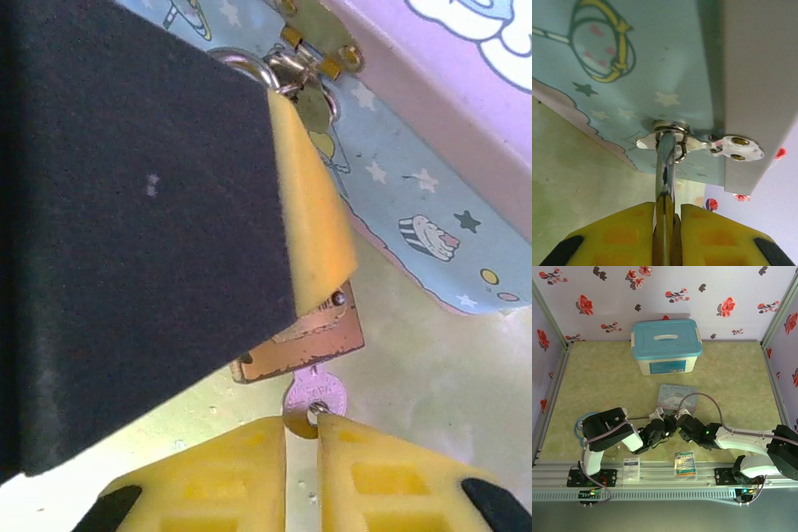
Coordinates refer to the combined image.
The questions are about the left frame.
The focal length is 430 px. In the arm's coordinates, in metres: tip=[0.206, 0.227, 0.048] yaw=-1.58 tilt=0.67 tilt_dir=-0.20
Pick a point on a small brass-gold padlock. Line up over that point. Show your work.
Small brass-gold padlock: at (306, 336)
Going straight down, the gripper lands at: (295, 431)
Error right in the picture ≈ 0.001 m
Error up in the picture ≈ 0.020 m
Picture right, in the arm's axes = (cos(yaw), sin(yaw)) = (cos(-1.58), sin(-1.58)) = (-0.009, -1.000)
Picture up, in the arm's axes = (-sin(yaw), cos(yaw)) = (1.000, -0.009)
Move = error right × picture right + error up × picture up = 0.001 × (-0.009, -1.000) + 0.020 × (1.000, -0.009) = (0.020, -0.001) m
Target = tip + move = (0.206, 0.227) + (0.020, -0.001) = (0.226, 0.226) m
Length of the move = √(0.020² + (-0.001)²) = 0.02002 m
Already lined up (within 0.02 m)? 0.02002 ≥ 0.02, so no
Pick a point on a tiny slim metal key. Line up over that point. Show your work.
Tiny slim metal key: at (315, 391)
Going straight down, the gripper lands at: (295, 431)
Error right in the picture ≈ 0.005 m
Error up in the picture ≈ 0.009 m
Picture right, in the arm's axes = (cos(yaw), sin(yaw)) = (cos(-1.58), sin(-1.58)) = (-0.009, -1.000)
Picture up, in the arm's axes = (-sin(yaw), cos(yaw)) = (1.000, -0.009)
Move = error right × picture right + error up × picture up = 0.005 × (-0.009, -1.000) + 0.009 × (1.000, -0.009) = (0.009, -0.005) m
Target = tip + move = (0.206, 0.227) + (0.009, -0.005) = (0.215, 0.222) m
Length of the move = √(0.009² + (-0.005)²) = 0.010 m
Already lined up (within 0.02 m)? 0.010 < 0.02, so yes
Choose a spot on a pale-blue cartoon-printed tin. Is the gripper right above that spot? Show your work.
Pale-blue cartoon-printed tin: at (511, 166)
Going straight down, the gripper lands at: (295, 431)
Error right in the picture ≈ 0.038 m
Error up in the picture ≈ 0.050 m
Picture right, in the arm's axes = (cos(yaw), sin(yaw)) = (cos(-1.58), sin(-1.58)) = (-0.009, -1.000)
Picture up, in the arm's axes = (-sin(yaw), cos(yaw)) = (1.000, -0.009)
Move = error right × picture right + error up × picture up = 0.038 × (-0.009, -1.000) + 0.050 × (1.000, -0.009) = (0.050, -0.038) m
Target = tip + move = (0.206, 0.227) + (0.050, -0.038) = (0.256, 0.189) m
Length of the move = √(0.050² + (-0.038)²) = 0.063 m
Lined up (within 0.02 m)? 0.063 ≥ 0.02, so no
